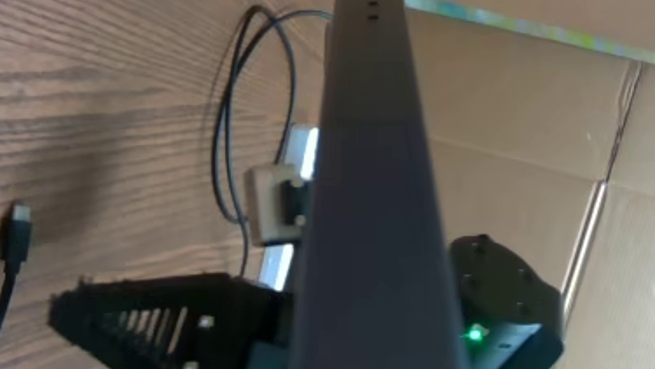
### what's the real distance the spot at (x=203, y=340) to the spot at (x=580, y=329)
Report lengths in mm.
889 mm

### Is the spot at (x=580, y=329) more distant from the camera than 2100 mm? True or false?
false

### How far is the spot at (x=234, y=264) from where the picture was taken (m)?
0.593 m

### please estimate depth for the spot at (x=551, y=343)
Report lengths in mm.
252 mm

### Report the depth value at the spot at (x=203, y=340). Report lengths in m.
0.251 m

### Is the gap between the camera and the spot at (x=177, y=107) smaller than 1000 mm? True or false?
true

